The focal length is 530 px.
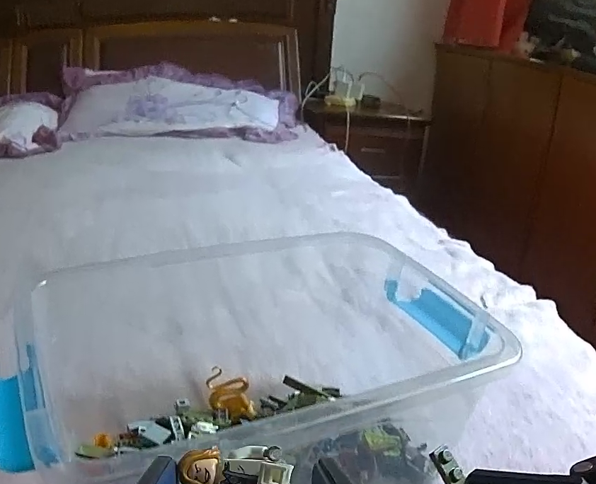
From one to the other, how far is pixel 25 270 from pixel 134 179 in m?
0.462

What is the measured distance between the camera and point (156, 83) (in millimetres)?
1685

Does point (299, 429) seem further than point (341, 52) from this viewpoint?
No

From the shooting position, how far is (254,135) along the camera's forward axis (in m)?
1.510

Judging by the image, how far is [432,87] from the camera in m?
2.205

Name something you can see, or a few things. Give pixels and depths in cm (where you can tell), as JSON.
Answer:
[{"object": "bed", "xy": [166, 214], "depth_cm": 88.5}, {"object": "clear bin", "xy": [379, 405]}]

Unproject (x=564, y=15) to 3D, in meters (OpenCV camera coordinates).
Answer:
(0.984, -0.879, 1.665)

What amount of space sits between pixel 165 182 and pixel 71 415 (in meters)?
0.719

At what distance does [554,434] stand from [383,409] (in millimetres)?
278

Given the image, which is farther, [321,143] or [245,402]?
[321,143]

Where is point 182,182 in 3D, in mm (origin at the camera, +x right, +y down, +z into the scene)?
(-233, -127, 1068)

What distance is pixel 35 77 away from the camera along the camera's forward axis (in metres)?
1.653

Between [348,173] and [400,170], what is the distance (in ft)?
2.464

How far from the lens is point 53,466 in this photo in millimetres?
174

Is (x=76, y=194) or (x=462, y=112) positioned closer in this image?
(x=76, y=194)

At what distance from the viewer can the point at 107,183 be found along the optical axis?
41.01 inches

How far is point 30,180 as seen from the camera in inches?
42.07

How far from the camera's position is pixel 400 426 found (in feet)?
0.892
